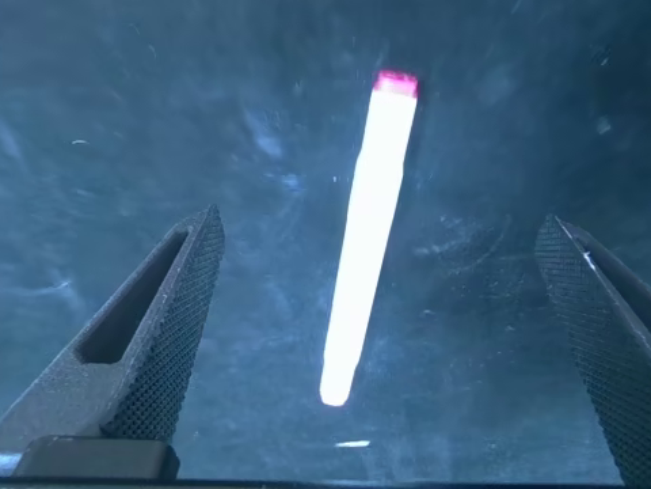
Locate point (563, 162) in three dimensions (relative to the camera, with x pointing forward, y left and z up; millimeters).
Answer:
(153, -85, 29)

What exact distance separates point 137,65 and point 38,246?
9.7 cm

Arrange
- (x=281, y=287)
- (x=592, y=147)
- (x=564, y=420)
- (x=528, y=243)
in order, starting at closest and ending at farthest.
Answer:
(x=592, y=147)
(x=528, y=243)
(x=281, y=287)
(x=564, y=420)

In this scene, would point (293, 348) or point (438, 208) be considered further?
point (293, 348)

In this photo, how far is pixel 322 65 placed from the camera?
143 millimetres

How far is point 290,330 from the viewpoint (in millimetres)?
207

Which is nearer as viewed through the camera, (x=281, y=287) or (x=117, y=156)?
(x=117, y=156)

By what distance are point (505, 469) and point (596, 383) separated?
19.4 centimetres

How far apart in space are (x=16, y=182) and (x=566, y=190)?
0.211 metres

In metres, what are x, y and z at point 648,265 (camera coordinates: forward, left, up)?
(0.172, -0.132, -0.009)

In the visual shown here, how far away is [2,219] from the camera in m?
0.188

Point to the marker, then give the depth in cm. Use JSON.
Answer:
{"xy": [366, 232], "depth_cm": 16.5}

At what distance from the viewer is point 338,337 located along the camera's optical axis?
0.196 meters

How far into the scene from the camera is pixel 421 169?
0.159 m

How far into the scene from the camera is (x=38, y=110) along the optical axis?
0.526 feet

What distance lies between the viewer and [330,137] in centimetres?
15.6

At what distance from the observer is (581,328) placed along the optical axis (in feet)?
0.339

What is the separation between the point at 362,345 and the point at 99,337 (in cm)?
13.7
